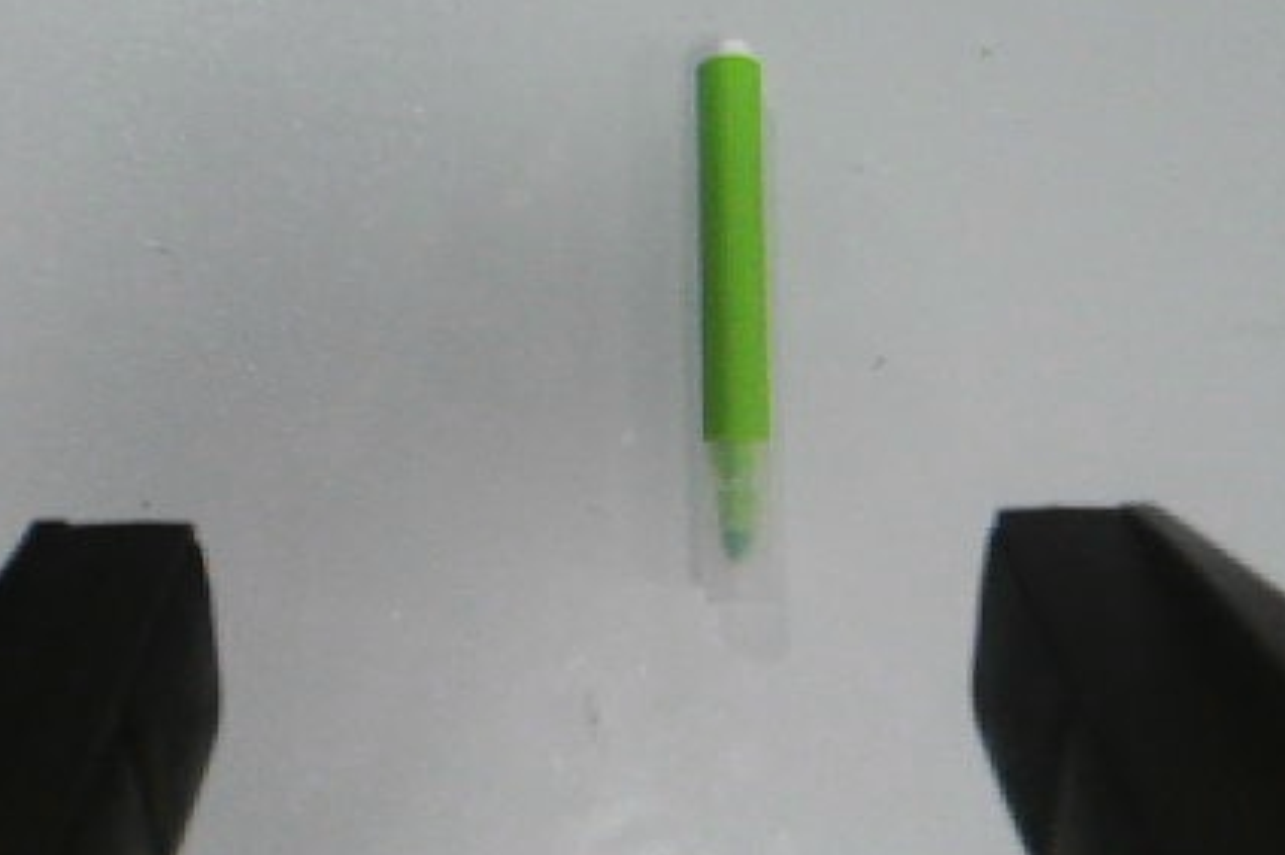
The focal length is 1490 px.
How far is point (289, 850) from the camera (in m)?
0.324
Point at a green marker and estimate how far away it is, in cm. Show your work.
Location: (737, 401)
Endpoints: (726, 43), (741, 556)
Size in pixels = √((741 − 726)² + (556 − 43)²) = 513 px
Physical size ≈ 12.0 cm
Depth = focal length × physical size ÷ size in pixels = 1490 × 12.0 ÷ 513 = 34.9 cm
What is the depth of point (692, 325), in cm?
35.5
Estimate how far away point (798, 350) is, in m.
0.354
